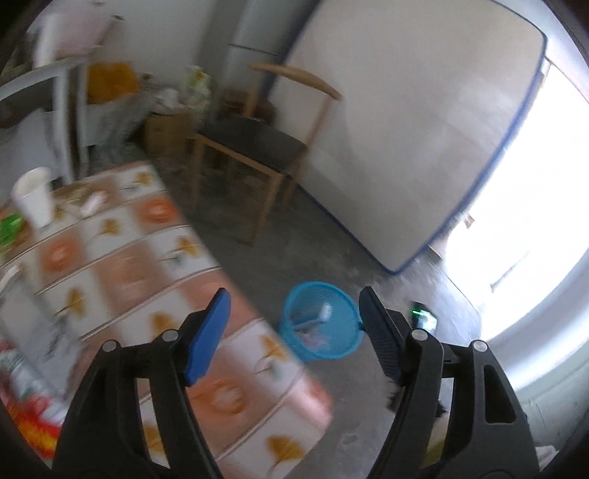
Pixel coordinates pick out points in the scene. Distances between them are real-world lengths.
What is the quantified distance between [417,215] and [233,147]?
2.990ft

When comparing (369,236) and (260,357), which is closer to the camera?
(260,357)

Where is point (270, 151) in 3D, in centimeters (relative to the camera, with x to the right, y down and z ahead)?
(-9.6, -30.6, 79.8)

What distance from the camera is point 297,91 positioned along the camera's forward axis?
1.293 m

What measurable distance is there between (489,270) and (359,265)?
224.3 cm

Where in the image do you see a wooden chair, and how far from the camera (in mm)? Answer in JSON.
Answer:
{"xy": [250, 147], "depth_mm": 771}

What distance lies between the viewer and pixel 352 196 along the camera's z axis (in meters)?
1.248

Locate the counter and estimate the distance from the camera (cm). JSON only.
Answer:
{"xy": [122, 265], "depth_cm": 24.1}

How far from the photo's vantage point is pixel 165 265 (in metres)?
0.272

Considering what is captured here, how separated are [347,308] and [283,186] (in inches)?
37.27

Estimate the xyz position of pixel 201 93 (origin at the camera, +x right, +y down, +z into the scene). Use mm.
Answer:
(-661, -983, 1251)

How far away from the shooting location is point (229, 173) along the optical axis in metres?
1.214

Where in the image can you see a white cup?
(33, 195)

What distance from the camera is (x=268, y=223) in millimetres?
1138

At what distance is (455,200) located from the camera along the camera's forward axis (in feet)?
2.894

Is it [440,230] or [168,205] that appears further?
[440,230]

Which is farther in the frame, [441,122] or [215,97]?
[215,97]

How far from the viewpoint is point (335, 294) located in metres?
0.718

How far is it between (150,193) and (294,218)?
92.7 cm

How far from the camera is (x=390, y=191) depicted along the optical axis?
1.094 metres
